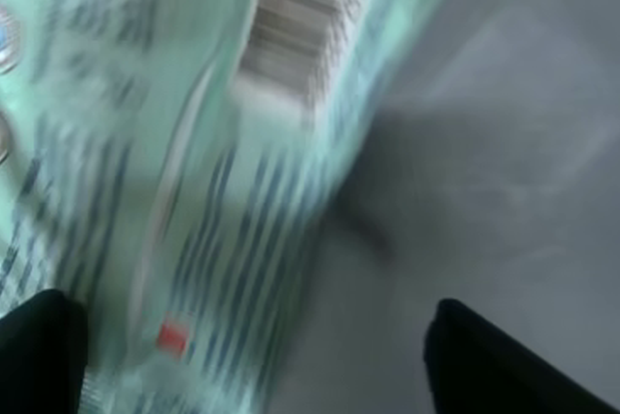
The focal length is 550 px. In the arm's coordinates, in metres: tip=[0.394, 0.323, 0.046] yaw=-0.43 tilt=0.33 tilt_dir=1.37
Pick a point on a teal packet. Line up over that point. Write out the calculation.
Teal packet: pixel (188, 12)
Going straight down, the gripper lands at: (256, 275)
Gap right in the image ≈ -0.009 m
Gap up in the image ≈ 0.053 m
Image right, in the arm's axes = (cos(yaw), sin(yaw)) = (cos(-0.43), sin(-0.43)) = (0.909, -0.417)
Image up, in the arm's axes = (-sin(yaw), cos(yaw)) = (0.417, 0.909)
Move = gap right × image right + gap up × image up = -0.009 × (0.909, -0.417) + 0.053 × (0.417, 0.909) = (0.014, 0.052) m
Goal = tip + move = (0.394, 0.323) + (0.014, 0.052) = (0.408, 0.375) m
Distance to move = √(0.014² + 0.052²) = 0.054 m
Lined up already (within 0.02 m)? 0.054 ≥ 0.02, so no
